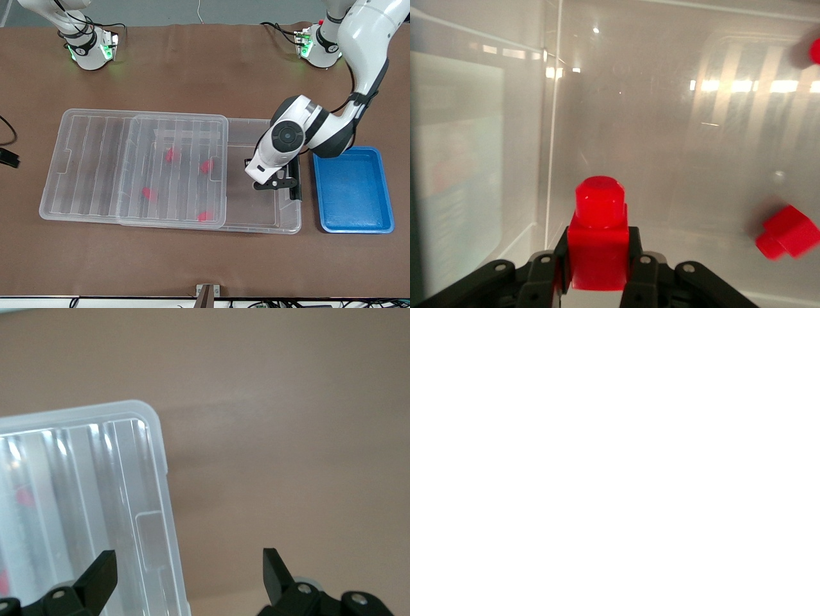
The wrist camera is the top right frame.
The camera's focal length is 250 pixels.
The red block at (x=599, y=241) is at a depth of five inches.
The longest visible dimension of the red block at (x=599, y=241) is two inches.
